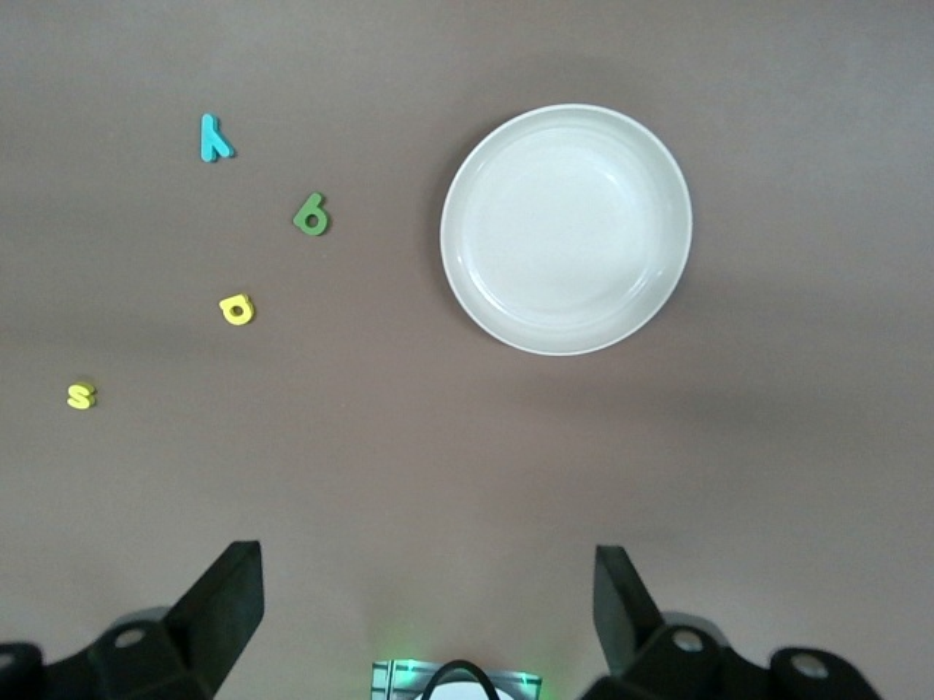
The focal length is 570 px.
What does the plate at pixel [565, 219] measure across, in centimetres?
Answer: Around 19.7 centimetres across.
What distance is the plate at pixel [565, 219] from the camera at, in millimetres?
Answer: The camera is 461 millimetres from the plate at pixel [565, 219].
